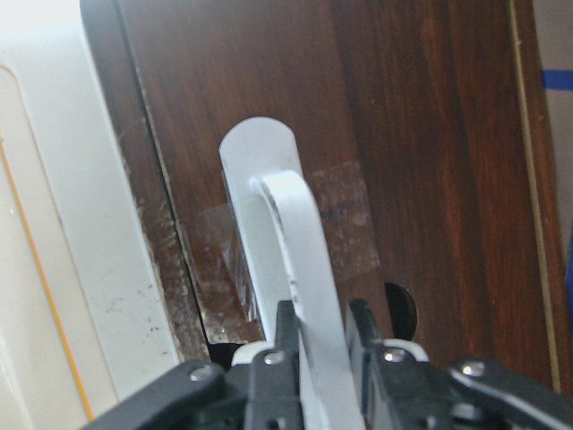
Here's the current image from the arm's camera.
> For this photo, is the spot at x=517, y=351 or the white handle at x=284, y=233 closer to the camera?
The white handle at x=284, y=233.
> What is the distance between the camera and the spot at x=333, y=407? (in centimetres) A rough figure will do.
About 14 centimetres.
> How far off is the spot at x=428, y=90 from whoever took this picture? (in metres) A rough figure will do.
About 0.20 metres.
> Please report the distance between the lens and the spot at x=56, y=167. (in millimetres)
About 160 millimetres.
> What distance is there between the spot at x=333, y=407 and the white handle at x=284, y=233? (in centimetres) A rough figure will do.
About 6 centimetres.
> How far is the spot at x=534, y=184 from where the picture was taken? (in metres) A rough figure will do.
About 0.22 metres.
